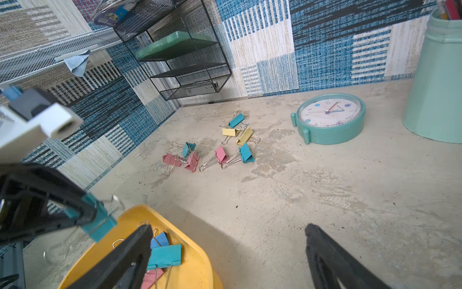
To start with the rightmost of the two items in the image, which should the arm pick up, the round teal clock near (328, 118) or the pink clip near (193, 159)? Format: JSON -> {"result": "the round teal clock"}
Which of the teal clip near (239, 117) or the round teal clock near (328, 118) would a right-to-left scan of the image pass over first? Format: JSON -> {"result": "the round teal clock"}
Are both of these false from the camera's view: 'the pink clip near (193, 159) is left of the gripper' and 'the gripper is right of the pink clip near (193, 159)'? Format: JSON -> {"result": "no"}
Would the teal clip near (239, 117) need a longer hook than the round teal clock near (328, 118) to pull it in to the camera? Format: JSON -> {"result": "yes"}
